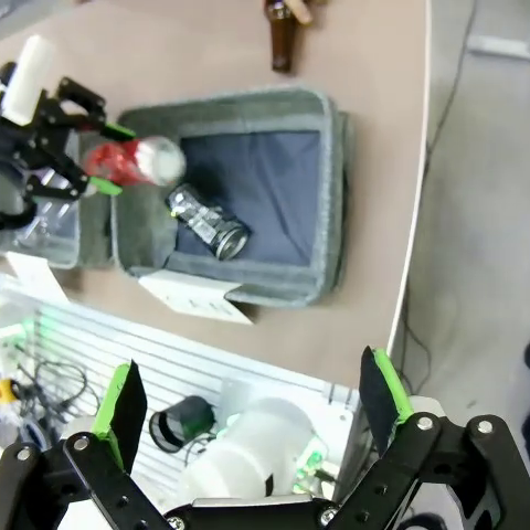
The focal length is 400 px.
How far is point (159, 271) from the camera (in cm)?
52.5
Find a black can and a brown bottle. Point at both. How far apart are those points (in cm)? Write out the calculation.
Black can: pixel (219, 229), depth ≈ 50.9 cm
Brown bottle: pixel (283, 21), depth ≈ 45.5 cm
Gap across the image ≈ 28.7 cm
Depth gap = 50.9 − 45.5 = 5.4 cm
Distance = √(gap across the image² + depth gap²) = √(28.7² + 5.4²) = 29.2 cm
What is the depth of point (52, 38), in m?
0.707
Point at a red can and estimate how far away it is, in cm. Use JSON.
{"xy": [155, 160], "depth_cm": 38.8}
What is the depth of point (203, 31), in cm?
54.4
